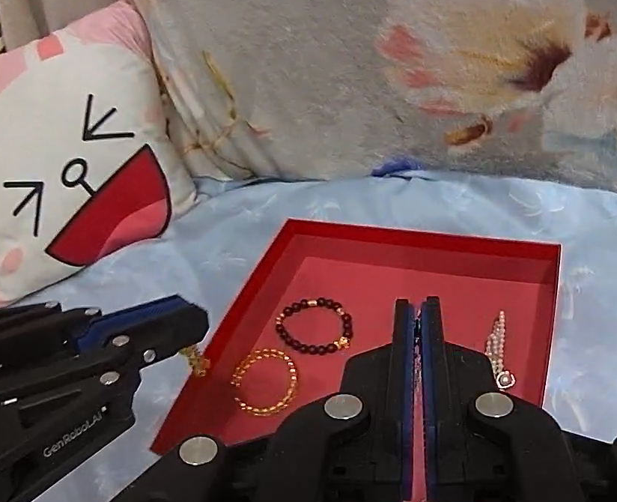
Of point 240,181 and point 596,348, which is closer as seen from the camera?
point 596,348

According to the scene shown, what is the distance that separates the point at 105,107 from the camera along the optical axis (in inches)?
21.29

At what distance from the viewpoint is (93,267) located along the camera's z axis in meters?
0.572

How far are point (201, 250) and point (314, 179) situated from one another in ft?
0.528

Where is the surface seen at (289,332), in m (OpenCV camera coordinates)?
(-0.018, 0.070, 0.399)

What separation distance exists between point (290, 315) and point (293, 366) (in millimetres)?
55

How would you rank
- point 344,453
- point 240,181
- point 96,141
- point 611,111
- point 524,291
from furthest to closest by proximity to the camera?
point 240,181, point 96,141, point 524,291, point 611,111, point 344,453

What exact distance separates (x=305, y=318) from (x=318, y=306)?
0.016m

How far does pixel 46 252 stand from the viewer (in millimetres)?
532

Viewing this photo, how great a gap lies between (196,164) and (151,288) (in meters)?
0.237

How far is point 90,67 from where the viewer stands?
1.764ft

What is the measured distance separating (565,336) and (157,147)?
0.526 metres

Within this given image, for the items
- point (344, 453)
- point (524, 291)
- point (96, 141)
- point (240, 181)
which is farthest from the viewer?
point (240, 181)

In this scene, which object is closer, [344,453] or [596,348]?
[344,453]

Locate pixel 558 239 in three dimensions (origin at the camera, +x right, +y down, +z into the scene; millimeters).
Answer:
(208, -7, 348)

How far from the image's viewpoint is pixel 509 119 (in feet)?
1.134

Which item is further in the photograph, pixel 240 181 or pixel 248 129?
pixel 240 181

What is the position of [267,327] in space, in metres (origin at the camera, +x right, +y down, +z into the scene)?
(-0.038, 0.068, 0.409)

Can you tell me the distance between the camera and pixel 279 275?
0.424m

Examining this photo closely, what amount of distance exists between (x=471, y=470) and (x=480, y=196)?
0.369 metres

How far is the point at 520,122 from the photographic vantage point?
342mm

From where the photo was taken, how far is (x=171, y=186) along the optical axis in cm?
59.9

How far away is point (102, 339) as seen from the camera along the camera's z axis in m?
0.172
